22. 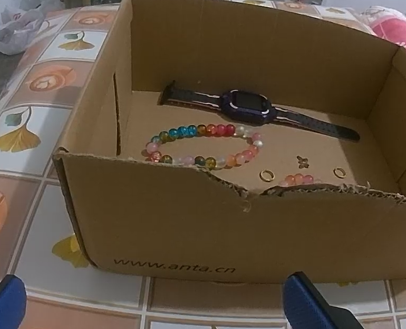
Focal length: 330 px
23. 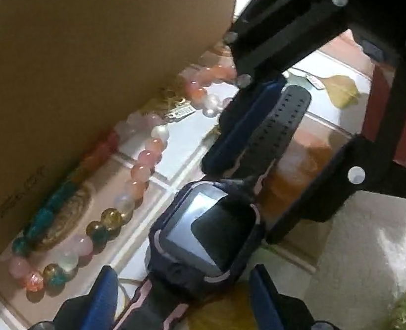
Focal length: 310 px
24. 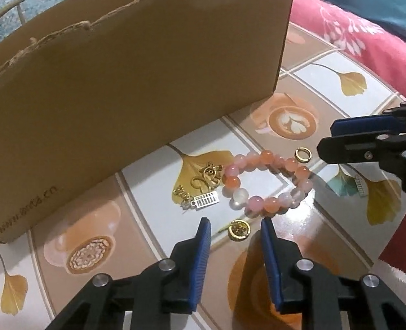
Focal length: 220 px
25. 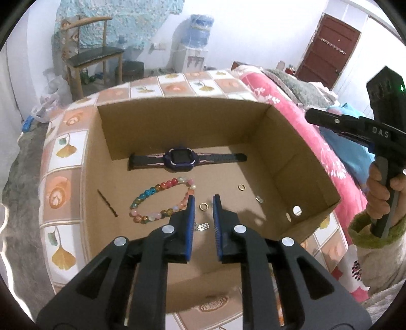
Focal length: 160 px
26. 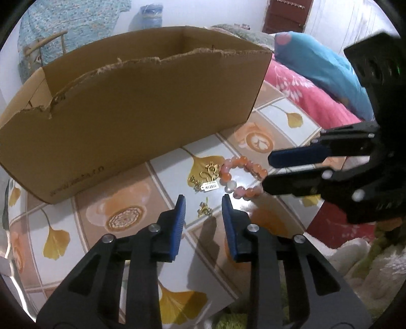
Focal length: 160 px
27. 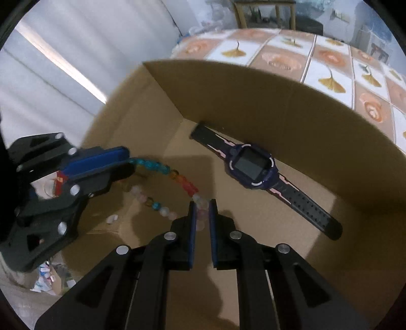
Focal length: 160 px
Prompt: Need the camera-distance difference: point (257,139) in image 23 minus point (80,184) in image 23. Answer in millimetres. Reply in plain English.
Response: Roughly 24 millimeters farther from the camera.

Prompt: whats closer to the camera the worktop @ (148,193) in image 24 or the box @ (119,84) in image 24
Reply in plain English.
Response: The box, I think.

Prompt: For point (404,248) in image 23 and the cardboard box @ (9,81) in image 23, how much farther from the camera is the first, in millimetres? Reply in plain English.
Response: 46 millimeters farther.

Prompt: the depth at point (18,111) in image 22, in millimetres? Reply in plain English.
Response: I'd say 309 millimeters.

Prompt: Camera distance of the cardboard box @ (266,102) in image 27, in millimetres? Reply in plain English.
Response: It's roughly 103 millimeters from the lens.

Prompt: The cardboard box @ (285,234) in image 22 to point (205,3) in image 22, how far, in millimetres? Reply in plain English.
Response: Best guess: 223 millimeters.

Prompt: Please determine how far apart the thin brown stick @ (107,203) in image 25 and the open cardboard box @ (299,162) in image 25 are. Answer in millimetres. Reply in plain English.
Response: Estimated: 290 millimeters.

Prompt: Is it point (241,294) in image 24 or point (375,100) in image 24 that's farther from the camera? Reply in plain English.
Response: I'd go with point (375,100) in image 24.

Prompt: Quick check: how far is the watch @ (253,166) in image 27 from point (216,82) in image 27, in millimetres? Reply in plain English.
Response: About 92 millimeters apart.

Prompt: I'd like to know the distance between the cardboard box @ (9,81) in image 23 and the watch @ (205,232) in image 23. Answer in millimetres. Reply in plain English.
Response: The distance is about 92 millimeters.

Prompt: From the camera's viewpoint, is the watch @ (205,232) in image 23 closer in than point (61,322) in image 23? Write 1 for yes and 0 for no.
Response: 0

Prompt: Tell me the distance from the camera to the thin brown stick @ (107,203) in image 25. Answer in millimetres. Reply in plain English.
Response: Approximately 156 millimeters.

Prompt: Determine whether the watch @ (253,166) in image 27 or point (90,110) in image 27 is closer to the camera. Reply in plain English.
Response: The watch @ (253,166) in image 27 sits closer.

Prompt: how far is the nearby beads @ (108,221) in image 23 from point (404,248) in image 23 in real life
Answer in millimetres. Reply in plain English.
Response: Looks like 148 millimeters.

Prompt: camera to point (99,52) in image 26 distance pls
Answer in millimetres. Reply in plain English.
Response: Approximately 181 millimeters.

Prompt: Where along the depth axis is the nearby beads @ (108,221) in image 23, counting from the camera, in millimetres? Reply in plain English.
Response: That's 124 millimeters.

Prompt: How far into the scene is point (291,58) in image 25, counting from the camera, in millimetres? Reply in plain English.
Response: Its depth is about 2080 millimeters.

